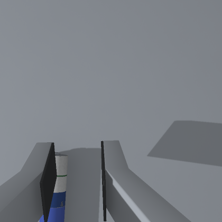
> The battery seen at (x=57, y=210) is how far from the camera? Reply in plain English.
About 158 millimetres from the camera.
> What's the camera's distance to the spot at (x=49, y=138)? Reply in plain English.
About 175 millimetres.
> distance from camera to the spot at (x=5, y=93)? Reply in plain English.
I'd estimate 177 millimetres.
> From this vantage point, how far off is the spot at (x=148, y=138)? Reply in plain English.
Maybe 176 millimetres.
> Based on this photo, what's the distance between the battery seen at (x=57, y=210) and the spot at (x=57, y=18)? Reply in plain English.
That's roughly 119 millimetres.
